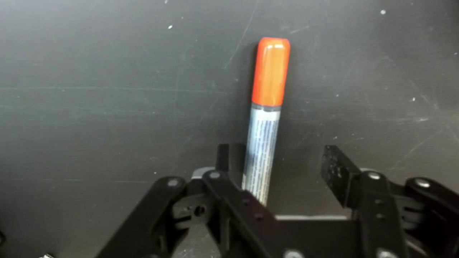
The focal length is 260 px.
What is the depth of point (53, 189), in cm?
18.6
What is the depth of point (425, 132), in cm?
17.9
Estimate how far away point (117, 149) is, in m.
0.18
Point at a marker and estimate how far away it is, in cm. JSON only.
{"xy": [273, 54], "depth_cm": 14.2}
